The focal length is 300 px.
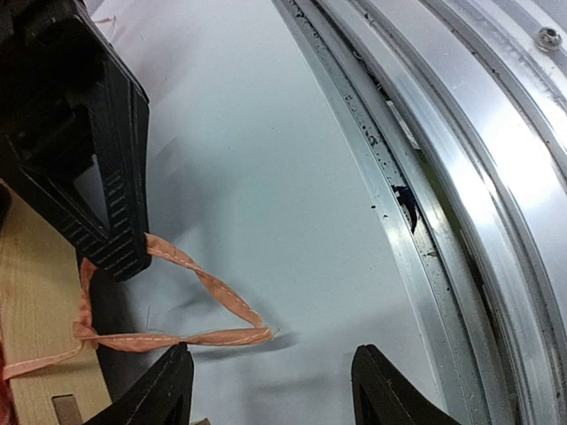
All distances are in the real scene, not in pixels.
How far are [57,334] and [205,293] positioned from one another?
3.43 inches

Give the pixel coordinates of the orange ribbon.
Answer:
[208, 285]

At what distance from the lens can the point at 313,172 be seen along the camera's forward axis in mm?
141

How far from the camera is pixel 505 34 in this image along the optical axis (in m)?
0.089

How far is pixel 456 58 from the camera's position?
101 millimetres

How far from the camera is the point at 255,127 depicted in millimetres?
165

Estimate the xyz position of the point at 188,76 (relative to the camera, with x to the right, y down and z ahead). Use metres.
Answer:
(-0.067, -0.101, 0.213)

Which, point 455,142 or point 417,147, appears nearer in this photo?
point 455,142

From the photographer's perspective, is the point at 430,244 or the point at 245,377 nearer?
the point at 430,244

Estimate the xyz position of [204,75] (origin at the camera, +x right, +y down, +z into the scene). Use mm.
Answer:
(-51, -96, 201)

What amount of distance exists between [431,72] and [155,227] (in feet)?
0.607

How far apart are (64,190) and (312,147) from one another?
116mm

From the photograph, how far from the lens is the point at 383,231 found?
0.118 meters

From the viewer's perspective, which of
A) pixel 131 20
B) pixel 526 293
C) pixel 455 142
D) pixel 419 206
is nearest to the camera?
pixel 526 293

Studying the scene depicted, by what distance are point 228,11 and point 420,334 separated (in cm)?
25.3

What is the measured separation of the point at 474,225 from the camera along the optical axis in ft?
0.298

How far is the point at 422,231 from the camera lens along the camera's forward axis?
11.6cm

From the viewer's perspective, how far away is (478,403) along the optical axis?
0.080 m
